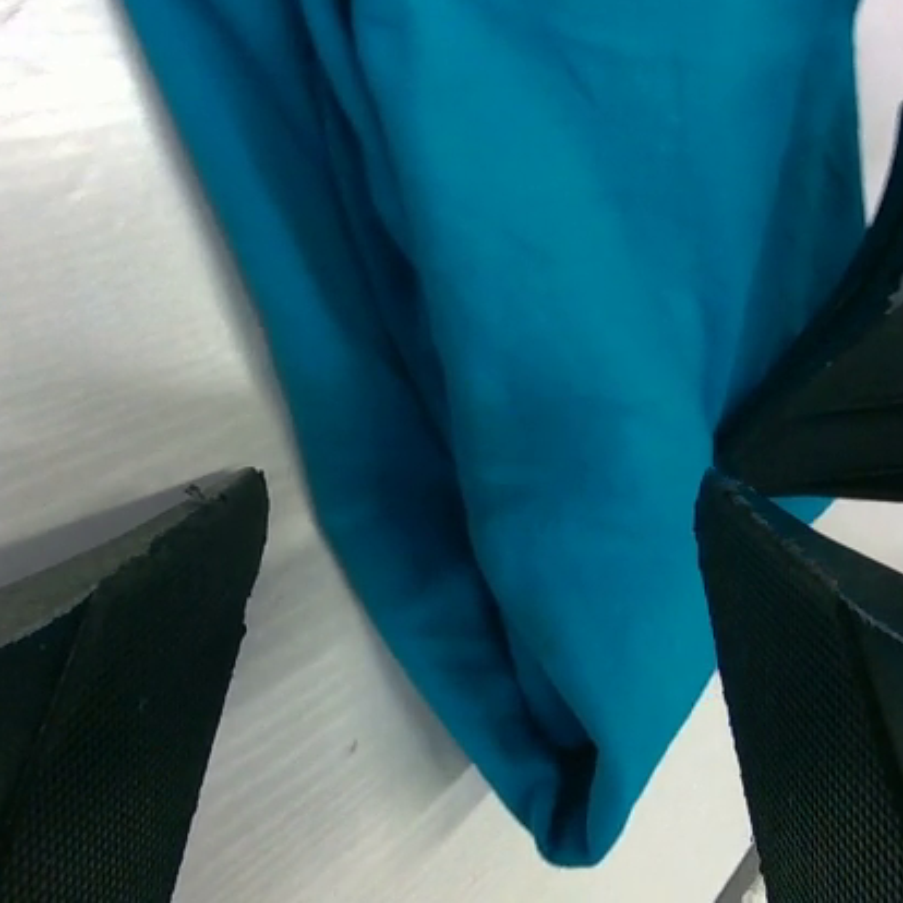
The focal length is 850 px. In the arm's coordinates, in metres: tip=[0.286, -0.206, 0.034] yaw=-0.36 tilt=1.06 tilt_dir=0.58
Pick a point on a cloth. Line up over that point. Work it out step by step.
Cloth: at (515, 112)
Where the gripper would land: (372, 505)
Error right in the image ≈ 0.009 m
Error up in the image ≈ 0.073 m
Image right, in the arm's axes = (cos(yaw), sin(yaw)) = (cos(-0.36), sin(-0.36)) = (0.936, -0.352)
Image up, in the arm's axes = (-sin(yaw), cos(yaw)) = (0.352, 0.936)
Move = error right · image right + error up · image up = 0.009 · (0.936, -0.352) + 0.073 · (0.352, 0.936) = (0.034, 0.065) m
New position = tip + move = (0.286, -0.206) + (0.034, 0.065) = (0.320, -0.141) m
Distance to move = √(0.034² + 0.065²) = 0.073 m
Lined up to begin with (within 0.02 m)? 0.073 ≥ 0.02, so no
